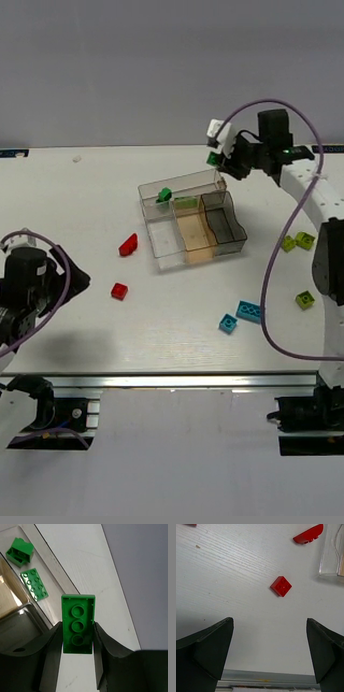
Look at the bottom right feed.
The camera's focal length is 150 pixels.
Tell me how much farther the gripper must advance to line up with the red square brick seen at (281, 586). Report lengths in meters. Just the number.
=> 0.138
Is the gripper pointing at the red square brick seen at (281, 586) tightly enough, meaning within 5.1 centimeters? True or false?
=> false
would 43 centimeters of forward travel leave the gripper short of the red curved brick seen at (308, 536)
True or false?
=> false
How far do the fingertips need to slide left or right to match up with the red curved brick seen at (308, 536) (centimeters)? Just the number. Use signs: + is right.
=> +7.5
